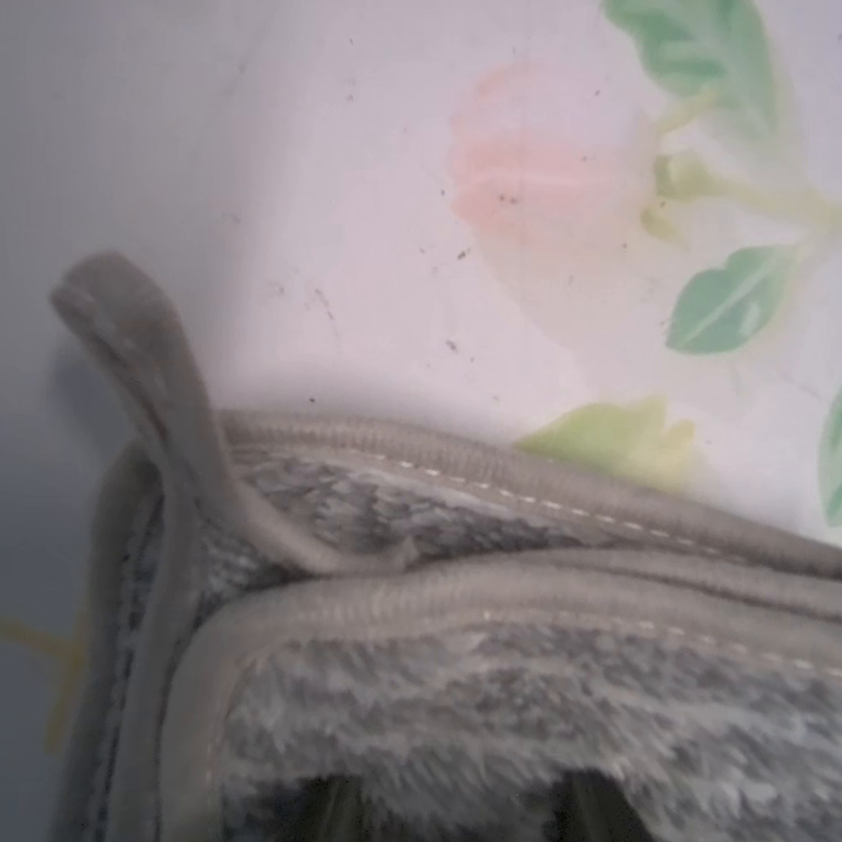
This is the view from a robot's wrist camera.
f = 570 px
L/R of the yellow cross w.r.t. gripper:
Left
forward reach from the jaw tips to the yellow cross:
7 mm
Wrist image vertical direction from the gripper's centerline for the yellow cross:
Up
